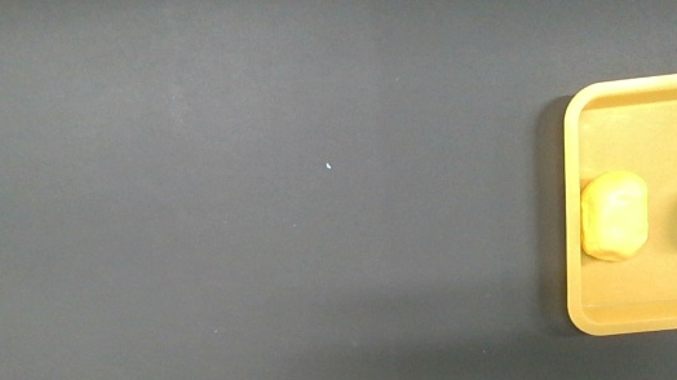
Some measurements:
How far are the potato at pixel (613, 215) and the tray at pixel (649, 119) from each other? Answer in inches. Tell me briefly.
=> 4.8 in or so.
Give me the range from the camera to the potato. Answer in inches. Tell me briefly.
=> Its depth is about 19.4 in.
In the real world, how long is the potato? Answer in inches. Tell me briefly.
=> I'd guess 3.6 in.
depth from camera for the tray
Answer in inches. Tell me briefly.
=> It's roughly 20.5 in from the lens.
